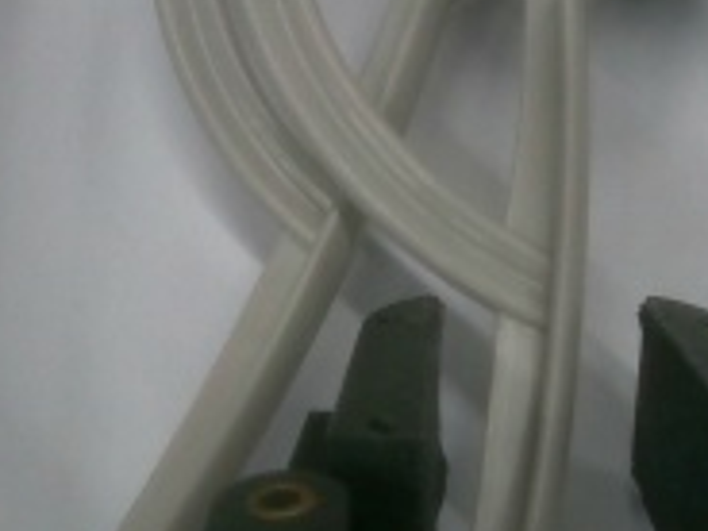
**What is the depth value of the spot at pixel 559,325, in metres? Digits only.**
0.093

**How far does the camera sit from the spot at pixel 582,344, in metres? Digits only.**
0.113

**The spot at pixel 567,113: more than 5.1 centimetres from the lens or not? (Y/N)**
Y.

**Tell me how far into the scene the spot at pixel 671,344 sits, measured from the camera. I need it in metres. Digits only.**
0.081

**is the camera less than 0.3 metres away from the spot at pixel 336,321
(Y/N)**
Y.

